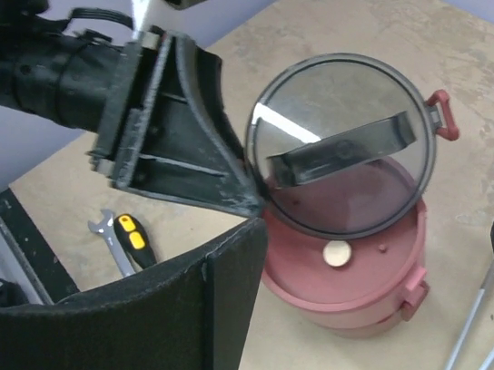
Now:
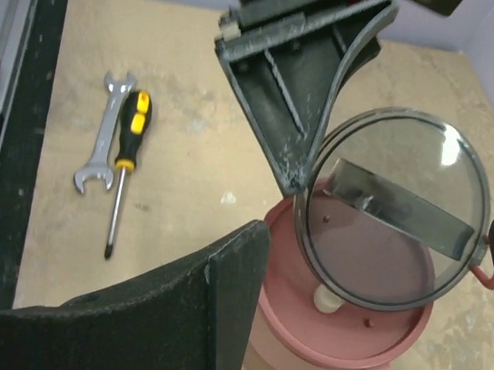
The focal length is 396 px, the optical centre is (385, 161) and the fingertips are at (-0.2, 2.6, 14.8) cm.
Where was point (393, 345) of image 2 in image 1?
[411, 248]
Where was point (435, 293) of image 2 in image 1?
[420, 185]
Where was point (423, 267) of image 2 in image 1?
[396, 173]
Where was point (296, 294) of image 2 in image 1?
[309, 266]
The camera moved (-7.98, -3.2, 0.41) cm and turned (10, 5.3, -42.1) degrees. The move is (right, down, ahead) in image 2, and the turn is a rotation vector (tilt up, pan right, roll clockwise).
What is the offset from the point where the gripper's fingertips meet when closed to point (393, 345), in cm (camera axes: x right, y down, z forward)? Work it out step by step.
In image 1: (411, 248)
Lens distortion: small
Without the rotation = (411, 248) rotated by (-10, -5.3, 42.1) degrees = (284, 300)
Parallax in x = 284 - 393 = -109 px
Pixels from centre = 284 - 385 = -101 px
Depth = (focal length * move right - pixels from centre * move ahead) / parallax = (396 * (-7.98) - (-101) * 0.41) / (-109) = (-3160.08 - (-41.41)) / (-109) = -3118.67 / (-109) = 28.6 cm
Right of the camera = (x - centre x) * depth / focal length = (393 - 385) * 28.6 / 396 = 0.6 cm
Down from the camera = (y - centre y) * depth / focal length = (345 - 161) * 28.6 / 396 = 13.3 cm
From the fingertips = (right, down, depth) - fingertips = (0.6, 13.3, 28.6) - (-0.2, 2.6, 14.8) = (0.8, 10.7, 13.8) cm
Between the fingers? no
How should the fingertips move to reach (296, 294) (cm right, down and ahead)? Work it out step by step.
In image 1: (309, 266)
Lens distortion: small
Without the rotation = (309, 266) rotated by (-10, -5.3, 42.1) degrees = (188, 242)
Parallax in x = 188 - 296 = -108 px
Pixels from centre = 188 - 385 = -197 px
Depth = (focal length * move right - pixels from centre * move ahead) / parallax = (396 * (-7.98) - (-197) * 0.41) / (-108) = (-3160.08 - (-80.77)) / (-108) = -3079.31 / (-108) = 28.5 cm
Right of the camera = (x - centre x) * depth / focal length = (296 - 385) * 28.5 / 396 = -6.4 cm
Down from the camera = (y - centre y) * depth / focal length = (294 - 161) * 28.5 / 396 = 9.6 cm
From the fingertips = (right, down, depth) - fingertips = (-6.4, 9.6, 28.5) - (-0.2, 2.6, 14.8) = (-6.2, 7.0, 13.7) cm
Between the fingers? no
